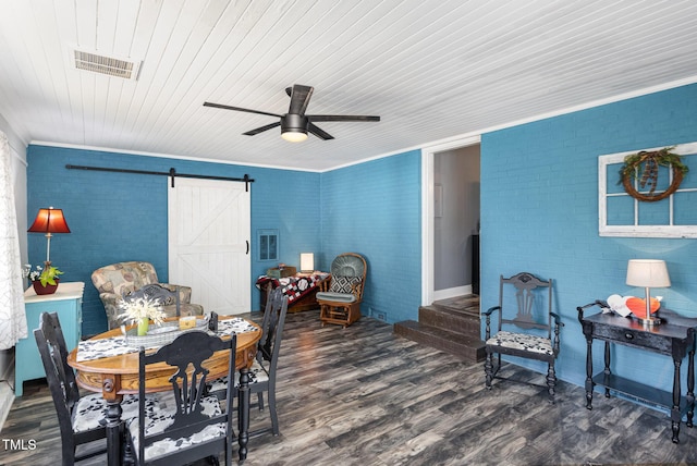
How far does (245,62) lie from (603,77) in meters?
2.65

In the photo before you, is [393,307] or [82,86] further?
[393,307]

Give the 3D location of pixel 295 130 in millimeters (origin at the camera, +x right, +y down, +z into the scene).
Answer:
(-400, -780, 2844)

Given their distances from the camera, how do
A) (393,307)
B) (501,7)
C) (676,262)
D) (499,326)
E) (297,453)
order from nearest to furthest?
1. (501,7)
2. (297,453)
3. (676,262)
4. (499,326)
5. (393,307)

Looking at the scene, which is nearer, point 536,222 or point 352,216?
point 536,222

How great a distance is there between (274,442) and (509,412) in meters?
1.84

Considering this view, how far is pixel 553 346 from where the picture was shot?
11.2 feet

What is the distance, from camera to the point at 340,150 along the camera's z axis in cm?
550

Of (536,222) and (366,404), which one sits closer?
(366,404)

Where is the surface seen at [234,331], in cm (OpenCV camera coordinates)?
(-81, 70, 268)

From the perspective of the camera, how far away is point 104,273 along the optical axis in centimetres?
478

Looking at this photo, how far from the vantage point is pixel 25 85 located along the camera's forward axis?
9.54ft

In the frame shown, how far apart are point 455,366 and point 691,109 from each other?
9.86 feet

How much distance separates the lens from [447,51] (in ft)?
7.91

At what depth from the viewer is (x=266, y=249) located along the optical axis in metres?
6.68

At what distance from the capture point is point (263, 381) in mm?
2600

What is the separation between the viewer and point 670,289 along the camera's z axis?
3006 millimetres

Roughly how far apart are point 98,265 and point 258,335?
392 centimetres

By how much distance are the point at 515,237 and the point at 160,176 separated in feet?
16.5

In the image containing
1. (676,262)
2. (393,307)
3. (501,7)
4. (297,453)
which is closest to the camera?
(501,7)

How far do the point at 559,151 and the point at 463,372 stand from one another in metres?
2.39

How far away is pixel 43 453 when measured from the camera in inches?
96.7

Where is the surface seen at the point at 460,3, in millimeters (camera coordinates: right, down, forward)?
(565, -1161, 1901)
